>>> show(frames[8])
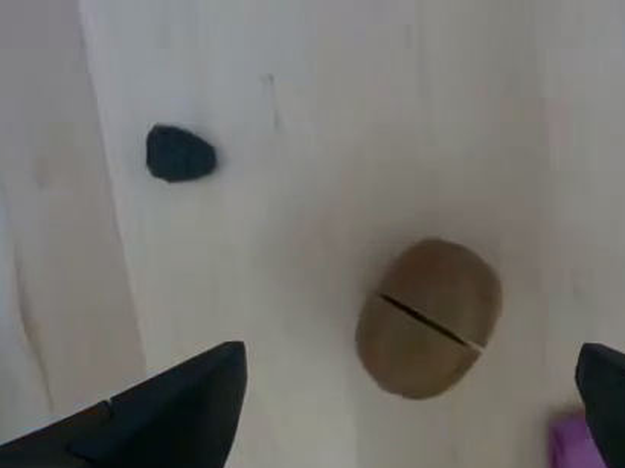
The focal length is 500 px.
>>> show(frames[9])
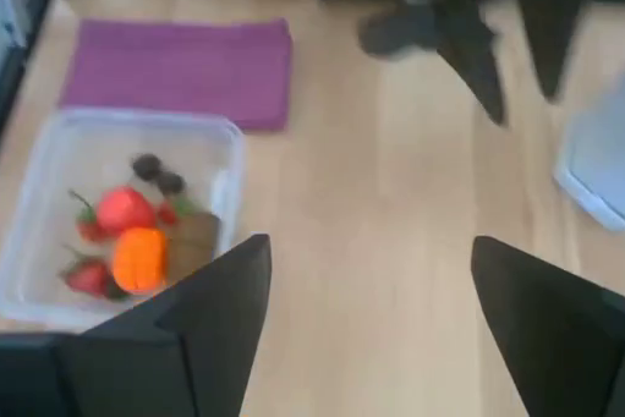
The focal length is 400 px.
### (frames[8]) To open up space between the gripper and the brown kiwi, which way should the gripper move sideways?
left

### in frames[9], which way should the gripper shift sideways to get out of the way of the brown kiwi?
right

